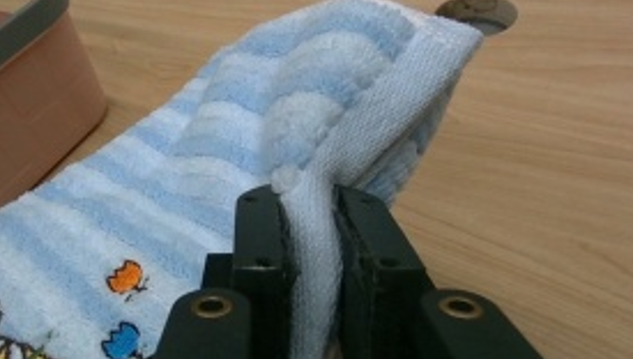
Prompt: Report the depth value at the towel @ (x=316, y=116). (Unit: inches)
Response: 4.8

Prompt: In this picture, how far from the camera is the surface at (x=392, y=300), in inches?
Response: 3.1

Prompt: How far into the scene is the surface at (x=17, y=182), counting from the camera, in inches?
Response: 10.5

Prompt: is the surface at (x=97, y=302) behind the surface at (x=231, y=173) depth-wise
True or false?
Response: False

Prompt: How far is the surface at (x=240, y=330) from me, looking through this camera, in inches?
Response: 2.5

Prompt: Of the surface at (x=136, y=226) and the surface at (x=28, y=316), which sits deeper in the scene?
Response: surface at (x=136, y=226)

